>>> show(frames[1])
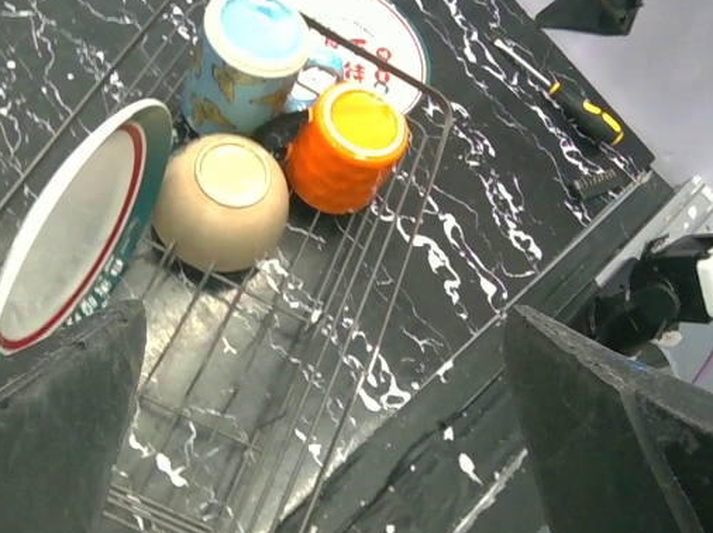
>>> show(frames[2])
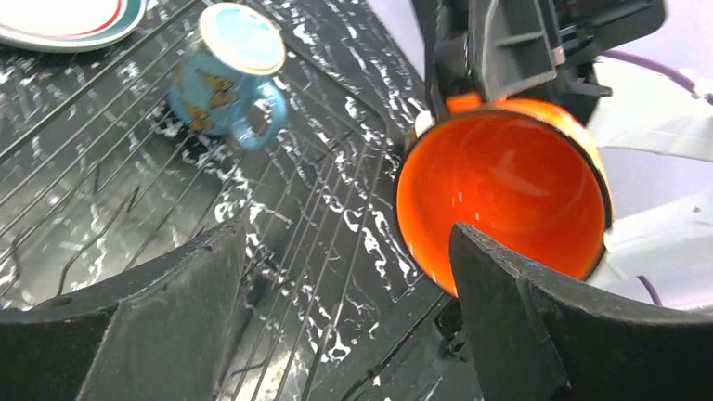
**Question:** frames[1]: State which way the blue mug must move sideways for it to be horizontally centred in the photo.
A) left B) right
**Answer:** B

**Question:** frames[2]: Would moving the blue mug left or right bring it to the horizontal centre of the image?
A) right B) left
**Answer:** A

